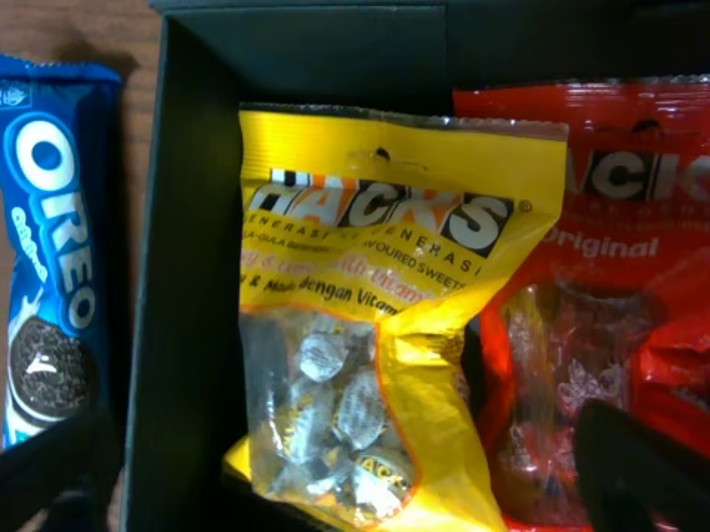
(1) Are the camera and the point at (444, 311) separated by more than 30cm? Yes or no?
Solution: no
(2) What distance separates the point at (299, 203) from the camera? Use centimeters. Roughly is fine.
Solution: approx. 16cm
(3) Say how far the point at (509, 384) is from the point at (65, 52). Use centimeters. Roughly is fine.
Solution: approx. 25cm
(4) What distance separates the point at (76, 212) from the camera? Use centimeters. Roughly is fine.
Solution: approx. 19cm
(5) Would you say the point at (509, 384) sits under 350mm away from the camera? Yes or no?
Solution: yes
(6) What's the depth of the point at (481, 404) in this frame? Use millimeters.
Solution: approx. 180mm
